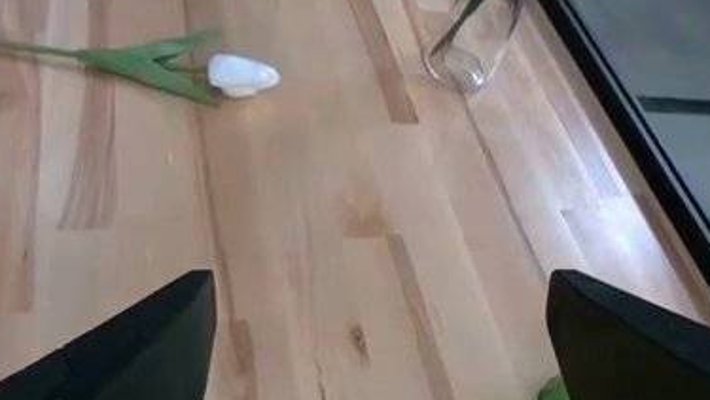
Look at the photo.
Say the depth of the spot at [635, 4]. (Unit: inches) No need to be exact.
Somewhere near 96 in.
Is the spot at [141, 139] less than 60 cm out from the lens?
yes
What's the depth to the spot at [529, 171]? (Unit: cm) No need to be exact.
Somewhere near 48 cm.
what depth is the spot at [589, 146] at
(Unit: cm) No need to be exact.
The camera is 51 cm from the spot at [589, 146].
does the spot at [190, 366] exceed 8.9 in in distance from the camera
no
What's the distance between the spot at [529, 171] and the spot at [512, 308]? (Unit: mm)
Close to 125 mm.
